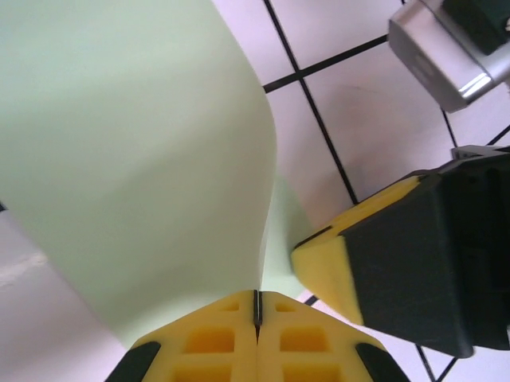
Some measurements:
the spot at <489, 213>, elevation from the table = 72 millimeters
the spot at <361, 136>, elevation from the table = 0 millimeters
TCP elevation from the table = 42 millimeters
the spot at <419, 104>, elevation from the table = 0 millimeters
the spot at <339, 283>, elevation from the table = 34 millimeters
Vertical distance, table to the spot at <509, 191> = 78 millimeters
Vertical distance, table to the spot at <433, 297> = 60 millimeters
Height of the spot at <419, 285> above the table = 58 millimeters
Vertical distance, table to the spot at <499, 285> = 72 millimeters
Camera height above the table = 127 millimeters
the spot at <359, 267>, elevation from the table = 43 millimeters
